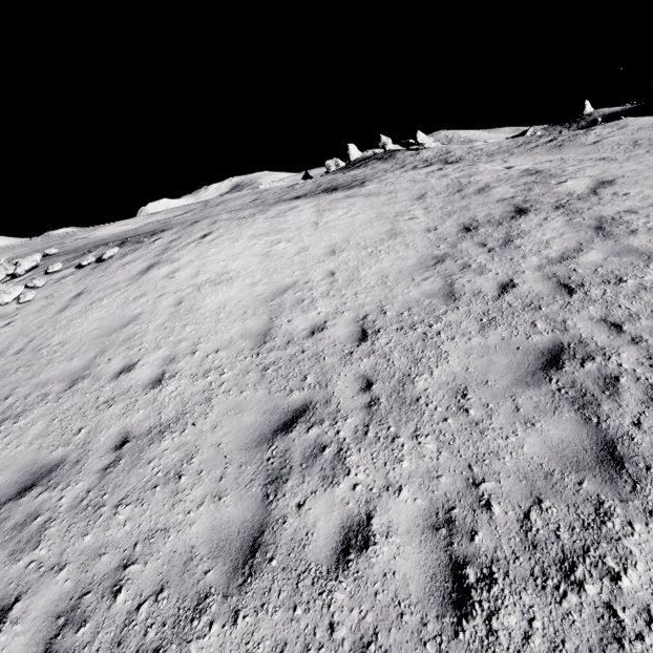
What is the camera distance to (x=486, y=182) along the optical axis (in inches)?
601

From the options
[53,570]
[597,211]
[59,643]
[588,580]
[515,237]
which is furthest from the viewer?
[597,211]

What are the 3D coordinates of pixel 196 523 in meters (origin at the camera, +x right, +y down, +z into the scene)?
(-1.59, 2.41, 4.12)

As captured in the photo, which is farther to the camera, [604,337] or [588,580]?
[604,337]

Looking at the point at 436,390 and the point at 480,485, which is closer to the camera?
the point at 480,485

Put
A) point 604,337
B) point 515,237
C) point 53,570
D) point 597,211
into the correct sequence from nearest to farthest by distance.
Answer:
point 53,570 < point 604,337 < point 515,237 < point 597,211

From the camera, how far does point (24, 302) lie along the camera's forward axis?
1111cm

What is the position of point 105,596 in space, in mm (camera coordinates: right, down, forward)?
(-2397, 2927, 3637)

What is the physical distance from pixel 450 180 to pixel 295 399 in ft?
51.2

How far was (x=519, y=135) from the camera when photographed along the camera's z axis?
61.5 metres

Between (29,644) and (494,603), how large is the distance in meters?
4.60

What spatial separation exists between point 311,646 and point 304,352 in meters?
4.26

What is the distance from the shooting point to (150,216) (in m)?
29.7

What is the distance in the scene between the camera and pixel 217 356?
690 centimetres

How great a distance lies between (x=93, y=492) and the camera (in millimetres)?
4800

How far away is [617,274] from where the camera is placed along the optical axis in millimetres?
6727

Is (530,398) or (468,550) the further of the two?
(530,398)

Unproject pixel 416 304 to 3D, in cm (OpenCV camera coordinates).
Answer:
(190, -46, 716)

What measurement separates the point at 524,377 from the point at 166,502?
5.30m

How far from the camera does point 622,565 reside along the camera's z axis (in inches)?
118

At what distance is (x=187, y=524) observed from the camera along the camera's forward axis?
413cm

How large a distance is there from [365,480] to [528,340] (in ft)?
11.9

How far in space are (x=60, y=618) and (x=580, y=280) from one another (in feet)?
31.0
